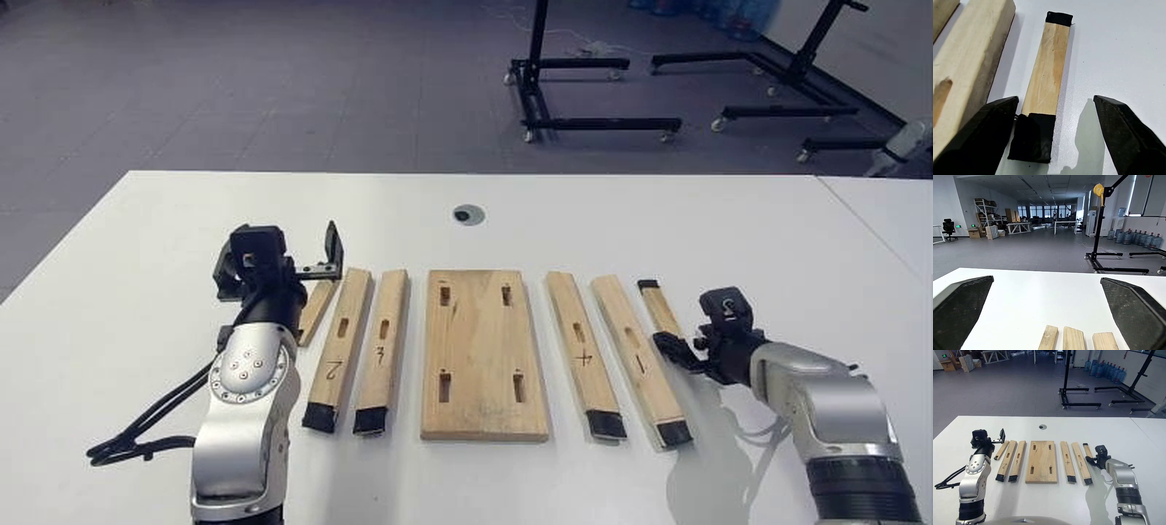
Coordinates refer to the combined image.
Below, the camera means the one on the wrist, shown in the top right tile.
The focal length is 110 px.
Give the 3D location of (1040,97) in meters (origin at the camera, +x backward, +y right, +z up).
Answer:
(-0.096, -0.010, -0.003)

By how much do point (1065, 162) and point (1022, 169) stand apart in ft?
0.115

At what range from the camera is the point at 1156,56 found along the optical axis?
12.8cm

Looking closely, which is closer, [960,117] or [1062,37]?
[960,117]

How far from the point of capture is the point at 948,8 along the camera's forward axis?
0.134 metres

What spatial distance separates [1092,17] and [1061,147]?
0.158 metres

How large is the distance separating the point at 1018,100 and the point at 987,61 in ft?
0.154

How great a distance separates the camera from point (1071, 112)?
0.350 ft

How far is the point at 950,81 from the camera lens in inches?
3.56

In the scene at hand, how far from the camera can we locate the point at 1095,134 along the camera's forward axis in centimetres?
10.0

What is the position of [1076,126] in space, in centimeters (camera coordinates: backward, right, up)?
(-10.2, 2.2, -3.1)

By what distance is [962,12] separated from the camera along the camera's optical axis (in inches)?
4.69

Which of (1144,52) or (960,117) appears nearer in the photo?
(960,117)

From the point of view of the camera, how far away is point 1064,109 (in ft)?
0.352

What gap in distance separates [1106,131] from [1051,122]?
0.040 metres

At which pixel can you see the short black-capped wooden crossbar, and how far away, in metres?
(1047, 73), 0.104 metres

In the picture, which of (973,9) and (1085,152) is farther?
(973,9)

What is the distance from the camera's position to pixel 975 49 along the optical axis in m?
0.101
